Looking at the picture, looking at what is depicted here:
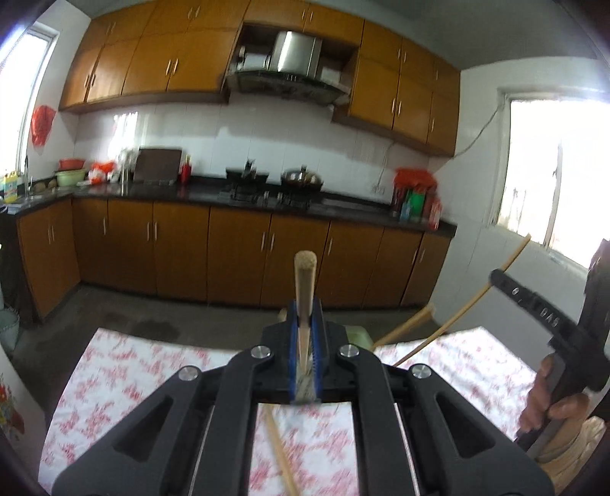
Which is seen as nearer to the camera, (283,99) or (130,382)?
(130,382)

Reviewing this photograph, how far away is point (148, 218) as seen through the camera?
1.213 metres

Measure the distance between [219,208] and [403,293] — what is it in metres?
1.578

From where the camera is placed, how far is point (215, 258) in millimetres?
1403

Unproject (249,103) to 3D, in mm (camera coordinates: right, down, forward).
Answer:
(-439, -1173, 1595)

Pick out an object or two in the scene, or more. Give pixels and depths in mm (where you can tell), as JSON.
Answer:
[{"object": "red-flowered white cloth", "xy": [126, 366], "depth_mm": 313}, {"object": "wooden chopstick", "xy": [305, 282]}]

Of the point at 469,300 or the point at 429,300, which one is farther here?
the point at 429,300

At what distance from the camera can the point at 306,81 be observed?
1240 mm

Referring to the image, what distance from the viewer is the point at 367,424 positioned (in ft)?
0.152

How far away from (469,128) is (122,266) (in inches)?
118.16

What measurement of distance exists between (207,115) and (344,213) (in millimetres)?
1348

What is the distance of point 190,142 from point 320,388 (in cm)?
200.6

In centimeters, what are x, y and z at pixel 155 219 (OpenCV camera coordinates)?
(-90.8, -18.4, 122.8)

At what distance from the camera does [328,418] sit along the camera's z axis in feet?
1.093

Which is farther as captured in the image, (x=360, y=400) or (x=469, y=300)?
(x=469, y=300)

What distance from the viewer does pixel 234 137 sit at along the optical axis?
5.491 ft

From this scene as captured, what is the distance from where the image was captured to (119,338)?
1.203 ft

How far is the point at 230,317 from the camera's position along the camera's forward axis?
1.475 m
